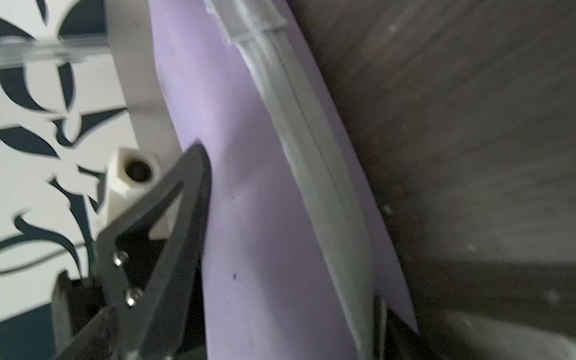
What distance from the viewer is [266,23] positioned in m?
0.095

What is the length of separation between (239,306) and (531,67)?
0.089 meters

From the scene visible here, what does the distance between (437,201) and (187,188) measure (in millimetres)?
86

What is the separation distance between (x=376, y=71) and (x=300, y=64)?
2.3 cm

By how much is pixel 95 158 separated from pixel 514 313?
2.286 ft

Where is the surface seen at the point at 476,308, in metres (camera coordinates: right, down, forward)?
(0.047, 0.030, 0.088)

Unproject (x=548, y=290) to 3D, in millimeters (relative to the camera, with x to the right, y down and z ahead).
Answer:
(53, 21, 73)

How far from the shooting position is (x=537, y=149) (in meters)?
0.065

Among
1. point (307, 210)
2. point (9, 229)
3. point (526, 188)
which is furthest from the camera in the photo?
point (9, 229)

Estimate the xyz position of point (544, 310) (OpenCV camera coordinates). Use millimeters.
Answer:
(53, 25, 75)

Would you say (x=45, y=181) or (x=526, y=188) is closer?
(x=526, y=188)

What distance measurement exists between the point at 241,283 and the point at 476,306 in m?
0.062

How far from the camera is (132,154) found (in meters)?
0.196

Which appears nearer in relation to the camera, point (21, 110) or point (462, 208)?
point (462, 208)

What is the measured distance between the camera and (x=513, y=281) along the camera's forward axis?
78 millimetres

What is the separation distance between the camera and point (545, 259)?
2.81 inches

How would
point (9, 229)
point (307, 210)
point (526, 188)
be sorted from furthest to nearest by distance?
1. point (9, 229)
2. point (307, 210)
3. point (526, 188)

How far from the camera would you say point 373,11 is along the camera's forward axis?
84mm

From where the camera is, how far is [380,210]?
0.106 m

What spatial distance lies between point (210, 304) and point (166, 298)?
2.5 centimetres

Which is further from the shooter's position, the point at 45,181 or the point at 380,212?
the point at 45,181

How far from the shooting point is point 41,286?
0.531m

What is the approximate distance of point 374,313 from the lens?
9.5 cm
